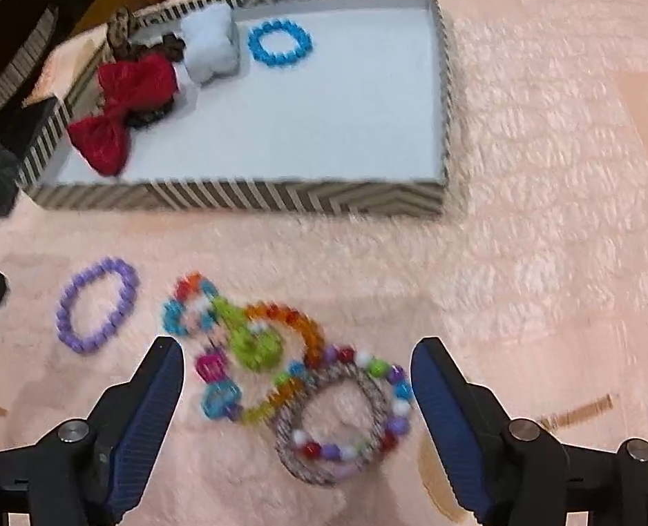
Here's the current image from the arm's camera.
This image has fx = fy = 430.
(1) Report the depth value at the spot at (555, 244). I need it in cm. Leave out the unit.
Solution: 21.9
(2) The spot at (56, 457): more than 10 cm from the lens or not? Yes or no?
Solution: No.
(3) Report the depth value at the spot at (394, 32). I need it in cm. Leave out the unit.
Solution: 31.5
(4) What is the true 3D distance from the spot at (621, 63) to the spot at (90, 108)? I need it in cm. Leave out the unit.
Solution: 49.0
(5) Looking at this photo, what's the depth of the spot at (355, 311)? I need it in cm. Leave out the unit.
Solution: 22.6
